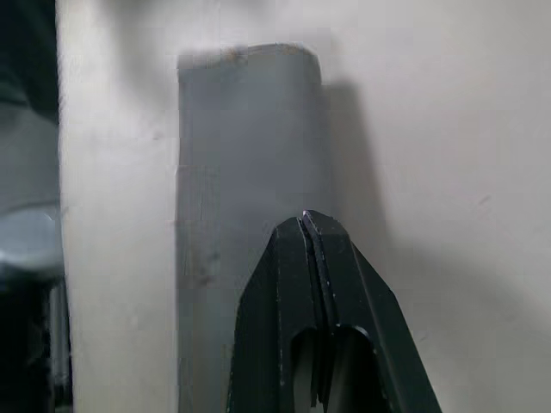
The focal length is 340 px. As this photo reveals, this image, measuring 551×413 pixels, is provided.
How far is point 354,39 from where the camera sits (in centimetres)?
16.2

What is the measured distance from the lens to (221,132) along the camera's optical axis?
0.12 metres

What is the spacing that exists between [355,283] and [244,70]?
0.09 meters

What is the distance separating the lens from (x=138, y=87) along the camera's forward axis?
20.6 centimetres

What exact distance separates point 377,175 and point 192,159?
0.232ft

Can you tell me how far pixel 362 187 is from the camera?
13.5cm

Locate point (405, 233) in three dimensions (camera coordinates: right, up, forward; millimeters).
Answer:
(50, -9, 126)

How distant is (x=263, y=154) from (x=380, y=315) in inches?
2.52

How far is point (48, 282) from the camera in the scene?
0.41m

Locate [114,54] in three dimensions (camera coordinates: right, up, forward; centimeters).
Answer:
(-10.1, 10.0, 22.4)

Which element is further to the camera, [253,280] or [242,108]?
[242,108]

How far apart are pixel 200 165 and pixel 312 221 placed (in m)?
0.05

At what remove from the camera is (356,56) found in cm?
15.8

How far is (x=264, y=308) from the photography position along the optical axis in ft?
0.21

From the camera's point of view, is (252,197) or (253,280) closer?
(253,280)

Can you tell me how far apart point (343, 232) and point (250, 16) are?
6.31 inches

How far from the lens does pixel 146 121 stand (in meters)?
0.20

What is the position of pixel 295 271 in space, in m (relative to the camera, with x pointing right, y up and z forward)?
(0.005, -0.013, 0.068)

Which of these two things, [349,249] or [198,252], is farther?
[198,252]

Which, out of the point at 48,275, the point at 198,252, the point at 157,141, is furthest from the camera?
the point at 48,275

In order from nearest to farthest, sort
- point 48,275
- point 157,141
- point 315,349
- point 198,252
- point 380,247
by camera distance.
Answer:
point 315,349
point 198,252
point 380,247
point 157,141
point 48,275

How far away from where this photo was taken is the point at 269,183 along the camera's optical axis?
0.11 metres

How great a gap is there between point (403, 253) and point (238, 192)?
6.4cm
